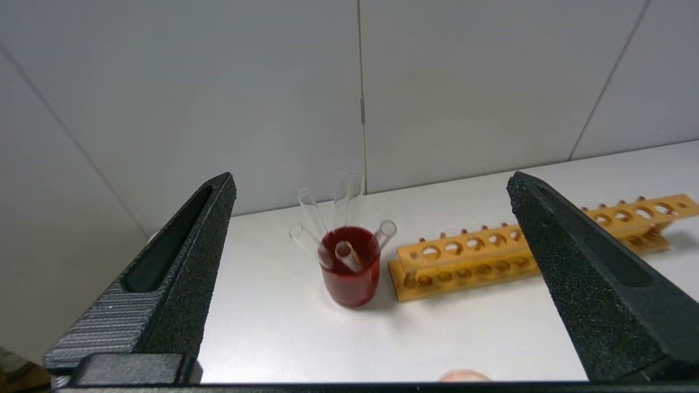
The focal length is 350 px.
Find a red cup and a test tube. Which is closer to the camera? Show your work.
Red cup: at (350, 285), depth ~ 44.6 cm
Test tube: at (307, 202), depth ~ 63.8 cm
Comparison: 44.6 < 63.8
Closer to the camera: red cup
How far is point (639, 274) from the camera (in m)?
0.076
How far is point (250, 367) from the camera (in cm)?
45.1
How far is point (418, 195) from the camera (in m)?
0.637
